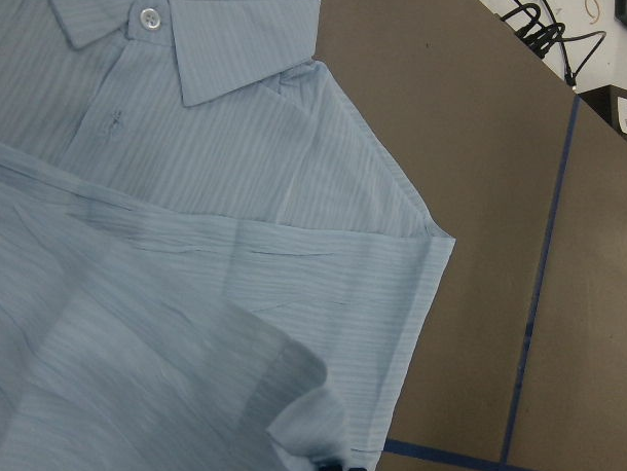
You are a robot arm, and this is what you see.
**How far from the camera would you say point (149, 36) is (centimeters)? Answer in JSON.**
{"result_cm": 28}

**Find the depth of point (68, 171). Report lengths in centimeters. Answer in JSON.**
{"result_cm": 26}

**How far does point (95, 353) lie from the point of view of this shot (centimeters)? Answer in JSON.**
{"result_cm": 24}

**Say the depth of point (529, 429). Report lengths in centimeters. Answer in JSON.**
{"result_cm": 46}

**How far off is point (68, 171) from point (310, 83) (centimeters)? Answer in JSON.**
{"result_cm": 17}

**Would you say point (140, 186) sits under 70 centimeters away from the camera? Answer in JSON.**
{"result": true}

